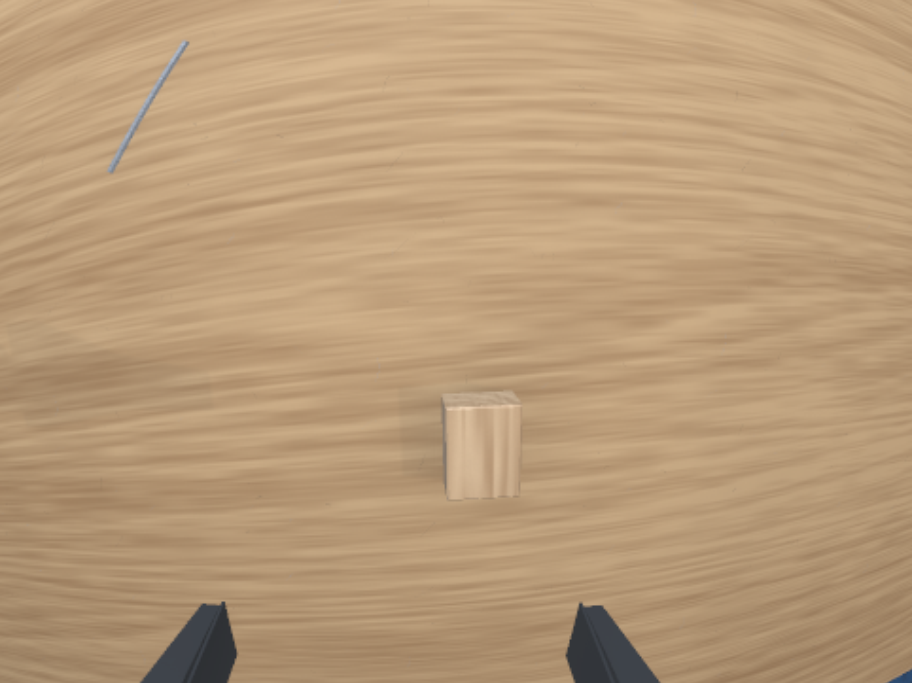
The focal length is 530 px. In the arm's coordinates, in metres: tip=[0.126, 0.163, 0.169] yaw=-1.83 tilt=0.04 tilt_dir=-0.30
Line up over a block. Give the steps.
Block: at (481, 445)
Where the gripper would land: (402, 429)
Error right in the picture: about 0.034 m
Error up in the picture: about 0.001 m
Picture right, in the arm's axes = (cos(yaw), sin(yaw)) = (cos(-1.83), sin(-1.83)) = (-0.256, -0.967)
Picture up, in the arm's axes = (-sin(yaw), cos(yaw)) = (0.967, -0.256)
Move = error right * picture right + error up * picture up = 0.034 * (-0.256, -0.967) + 0.001 * (0.967, -0.256) = (-0.008, -0.033) m
Goal = tip + move = (0.126, 0.163) + (-0.008, -0.033) = (0.118, 0.130) m
Distance to move = sqrt((-0.008)^2 + (-0.033)^2) = 0.034 m
Already lined up (within 0.02 m)? 0.034 >= 0.02, so no
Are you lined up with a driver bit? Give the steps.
Driver bit: at (146, 105)
Where the gripper would land: (402, 429)
Error right in the picture: about -0.117 m
Error up in the picture: about 0.159 m
Picture right, in the arm's axes = (cos(yaw), sin(yaw)) = (cos(-1.83), sin(-1.83)) = (-0.256, -0.967)
Picture up, in the arm's axes = (-sin(yaw), cos(yaw)) = (0.967, -0.256)
Move = error right * picture right + error up * picture up = -0.117 * (-0.256, -0.967) + 0.159 * (0.967, -0.256) = (0.184, 0.072) m
Goal = tip + move = (0.126, 0.163) + (0.184, 0.072) = (0.310, 0.235) m
Distance to move = sqrt(0.184^2 + 0.072^2) = 0.198 m
Lined up (within 0.02 m)? 0.198 >= 0.02, so no
